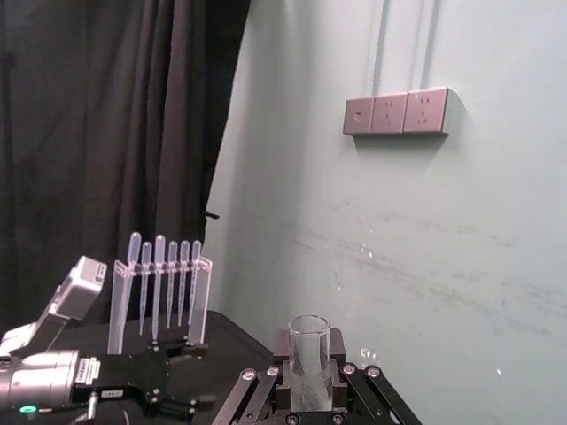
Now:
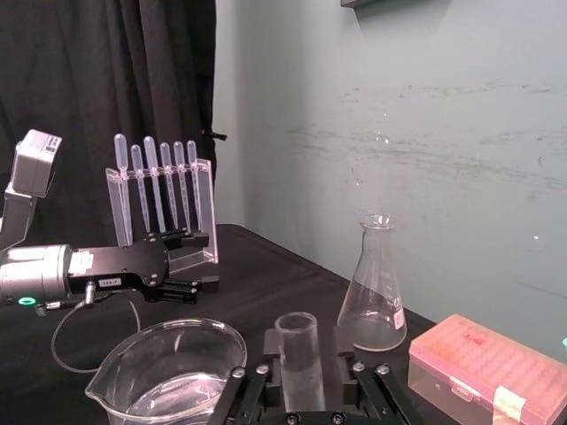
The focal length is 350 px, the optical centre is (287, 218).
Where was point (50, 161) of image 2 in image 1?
[97, 291]
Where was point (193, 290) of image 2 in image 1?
[191, 410]
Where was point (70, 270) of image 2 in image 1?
[77, 379]
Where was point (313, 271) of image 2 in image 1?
hidden
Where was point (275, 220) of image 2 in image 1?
[253, 304]
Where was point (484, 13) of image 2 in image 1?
[461, 170]
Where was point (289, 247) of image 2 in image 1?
[263, 334]
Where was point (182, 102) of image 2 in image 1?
[186, 188]
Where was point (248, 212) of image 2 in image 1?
[227, 290]
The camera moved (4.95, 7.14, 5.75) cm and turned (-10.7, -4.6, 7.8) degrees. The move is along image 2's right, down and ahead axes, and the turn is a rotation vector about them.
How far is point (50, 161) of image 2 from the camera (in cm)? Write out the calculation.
Match in image 1: (97, 291)
Lens distortion: small
Without the rotation = (97, 291) rotated by (10.7, 4.6, -7.8) degrees = (143, 245)
Shift in x = 143 - 50 = 93 px
Pixels from centre = 143 - 287 = -144 px
Depth = (focal length · move right - pixels from centre · move ahead) / shift = (350 · 4.95 - (-144) · 5.75) / 93 = (1732.5 - (-828)) / 93 = 2560.5 / 93 = 27.5 cm
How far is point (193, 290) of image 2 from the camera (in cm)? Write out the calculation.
Match in image 1: (191, 410)
Lens distortion: small
Without the rotation = (191, 410) rotated by (10.7, 4.6, -7.8) degrees = (247, 338)
Shift in x = 247 - 193 = 54 px
Pixels from centre = 247 - 287 = -40 px
Depth = (focal length · move right - pixels from centre · move ahead) / shift = (350 · 4.95 - (-40) · 5.75) / 54 = (1732.5 - (-230)) / 54 = 1962.5 / 54 = 36.3 cm
